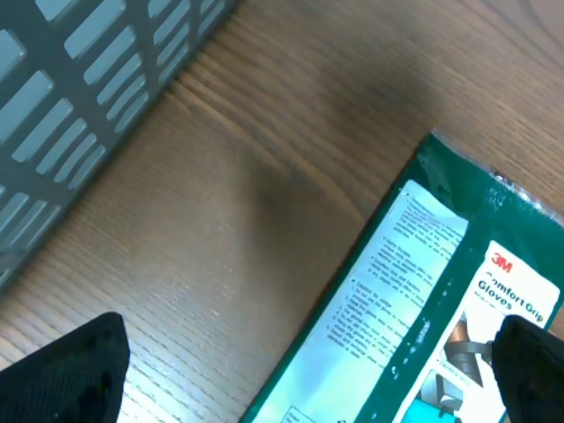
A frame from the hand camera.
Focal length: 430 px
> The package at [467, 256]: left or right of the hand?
Right.
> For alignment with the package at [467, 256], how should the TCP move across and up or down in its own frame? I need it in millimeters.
105mm right; 92mm down.
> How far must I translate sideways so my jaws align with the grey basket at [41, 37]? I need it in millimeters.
73mm left.
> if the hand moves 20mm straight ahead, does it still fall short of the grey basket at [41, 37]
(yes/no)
Yes.
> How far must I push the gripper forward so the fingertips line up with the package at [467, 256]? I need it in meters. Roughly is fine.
0.16m.
